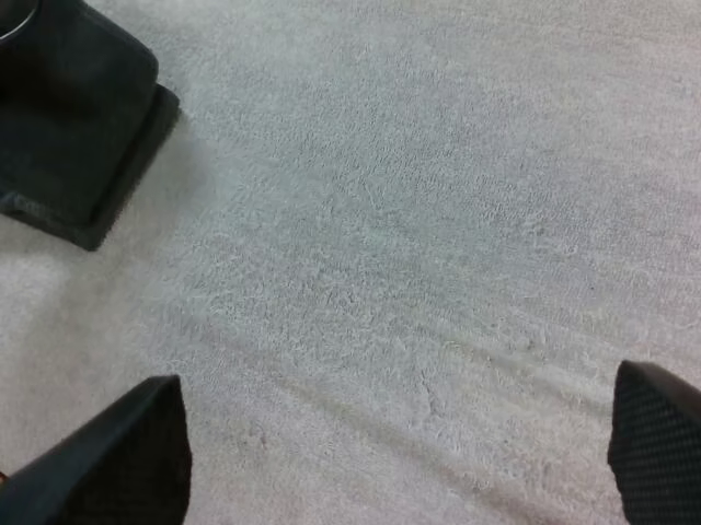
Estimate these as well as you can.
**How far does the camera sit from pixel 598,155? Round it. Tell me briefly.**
Close to 0.45 m.

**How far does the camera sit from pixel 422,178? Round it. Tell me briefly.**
Close to 0.48 m.

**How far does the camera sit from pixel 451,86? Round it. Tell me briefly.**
Close to 0.50 m.

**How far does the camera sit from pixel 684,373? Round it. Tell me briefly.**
Close to 0.38 m.

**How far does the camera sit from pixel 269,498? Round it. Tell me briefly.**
Close to 0.42 m.

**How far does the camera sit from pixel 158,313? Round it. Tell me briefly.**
Close to 0.50 m.

